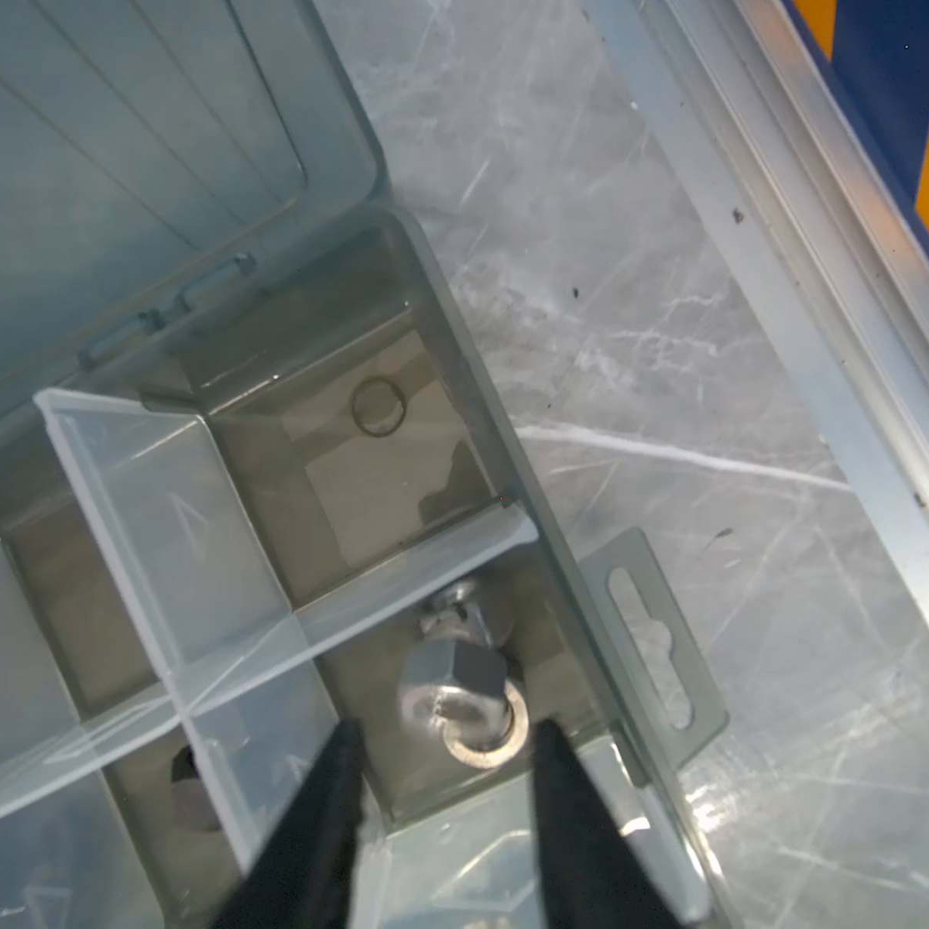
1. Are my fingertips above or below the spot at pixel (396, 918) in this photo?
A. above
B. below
A.
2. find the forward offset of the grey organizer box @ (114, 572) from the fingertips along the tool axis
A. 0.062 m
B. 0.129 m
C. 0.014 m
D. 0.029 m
C.
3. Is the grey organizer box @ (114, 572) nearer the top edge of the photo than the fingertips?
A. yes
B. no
A.
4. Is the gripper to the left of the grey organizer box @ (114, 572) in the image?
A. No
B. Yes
A.
